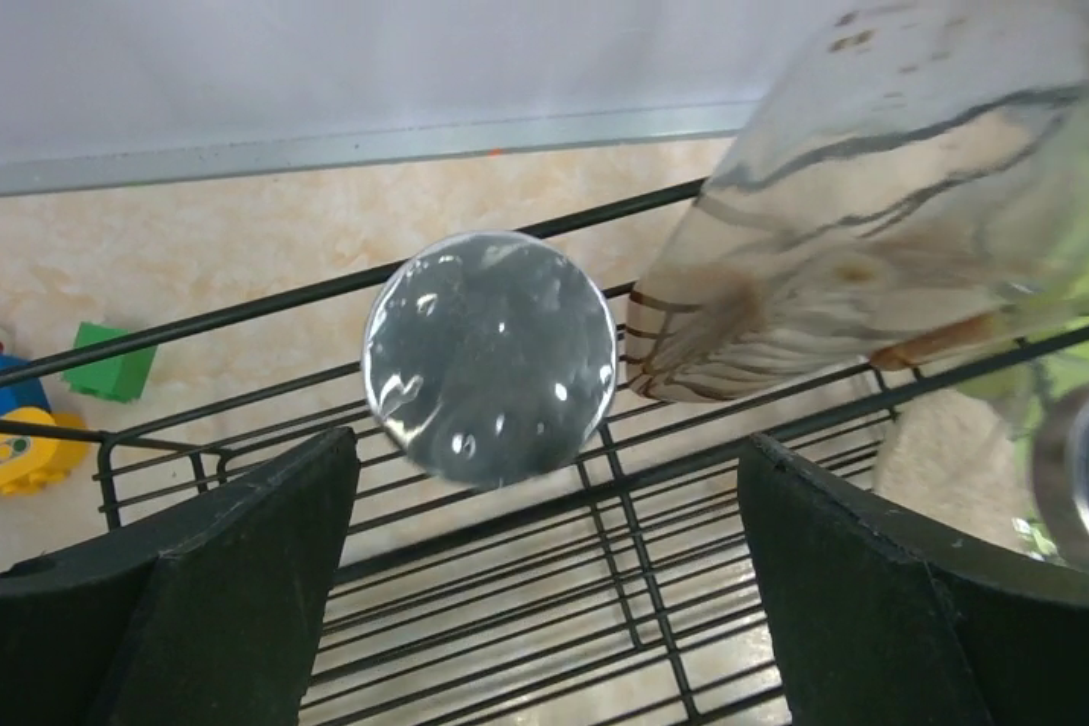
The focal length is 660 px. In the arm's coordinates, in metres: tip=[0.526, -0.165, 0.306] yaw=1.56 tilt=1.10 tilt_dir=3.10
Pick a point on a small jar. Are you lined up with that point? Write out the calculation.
Small jar: at (491, 358)
Going straight down, the gripper lands at: (540, 450)
Offset right in the image ≈ -0.011 m
Offset up in the image ≈ 0.019 m
Image right, in the arm's axes = (cos(yaw), sin(yaw)) = (cos(1.56), sin(1.56)) = (0.011, 1.000)
Image up, in the arm's axes = (-sin(yaw), cos(yaw)) = (-1.000, 0.011)
Move = offset right × image right + offset up × image up = -0.011 × (0.011, 1.000) + 0.019 × (-1.000, 0.011) = (-0.019, -0.011) m
New position = tip + move = (0.526, -0.165) + (-0.019, -0.011) = (0.507, -0.176) m
Distance to move = √((-0.019)² + (-0.011)²) = 0.022 m
Lined up (within 0.02 m)? 0.022 ≥ 0.02, so no
